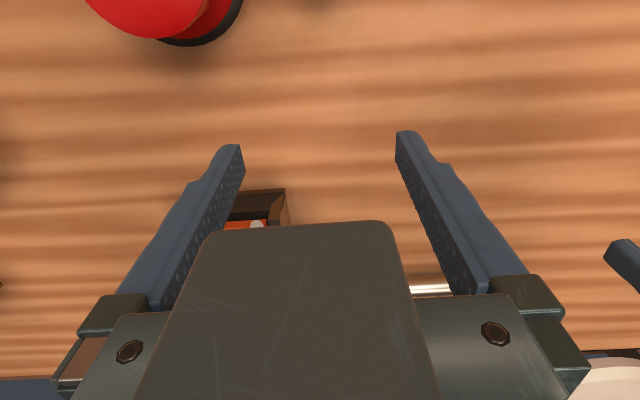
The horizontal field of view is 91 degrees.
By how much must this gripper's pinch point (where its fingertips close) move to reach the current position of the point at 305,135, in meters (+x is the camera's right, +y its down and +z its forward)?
(-0.013, -0.038, 0.140)

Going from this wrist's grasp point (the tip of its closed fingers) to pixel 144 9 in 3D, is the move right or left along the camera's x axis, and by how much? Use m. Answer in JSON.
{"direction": "left", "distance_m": 0.108}

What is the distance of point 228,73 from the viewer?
0.898ft

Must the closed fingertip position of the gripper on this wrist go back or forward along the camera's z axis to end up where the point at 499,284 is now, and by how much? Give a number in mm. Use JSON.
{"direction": "back", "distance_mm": 92}

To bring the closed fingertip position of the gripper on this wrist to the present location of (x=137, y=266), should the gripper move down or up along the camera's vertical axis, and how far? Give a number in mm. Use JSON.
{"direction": "down", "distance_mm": 45}

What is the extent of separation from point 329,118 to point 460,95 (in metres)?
0.121

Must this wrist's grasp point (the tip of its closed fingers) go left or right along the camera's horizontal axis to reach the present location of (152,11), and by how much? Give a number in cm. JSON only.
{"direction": "left", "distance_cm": 10.3}

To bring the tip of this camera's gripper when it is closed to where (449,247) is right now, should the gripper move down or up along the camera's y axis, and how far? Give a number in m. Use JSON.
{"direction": "down", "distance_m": 0.040}

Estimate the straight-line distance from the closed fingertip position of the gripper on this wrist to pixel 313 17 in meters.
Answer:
0.146

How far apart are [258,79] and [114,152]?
169 millimetres

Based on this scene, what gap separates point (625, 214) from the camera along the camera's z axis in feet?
1.187

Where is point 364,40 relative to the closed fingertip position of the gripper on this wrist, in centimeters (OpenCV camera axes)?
(3.8, -10.6, 9.2)

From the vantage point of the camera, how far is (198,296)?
0.041m

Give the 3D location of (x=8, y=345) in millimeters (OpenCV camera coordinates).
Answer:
(-510, 238, 512)

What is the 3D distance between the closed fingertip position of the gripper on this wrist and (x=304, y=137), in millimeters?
146

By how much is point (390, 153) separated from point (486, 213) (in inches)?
5.61

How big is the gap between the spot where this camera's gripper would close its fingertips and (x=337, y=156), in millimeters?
155

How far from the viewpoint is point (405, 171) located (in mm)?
146

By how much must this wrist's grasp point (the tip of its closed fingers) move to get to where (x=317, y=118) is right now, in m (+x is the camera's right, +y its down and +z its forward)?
(-0.002, -0.052, 0.130)

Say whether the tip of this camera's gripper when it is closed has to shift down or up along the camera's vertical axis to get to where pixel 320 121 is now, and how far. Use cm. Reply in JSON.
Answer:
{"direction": "up", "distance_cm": 4.9}
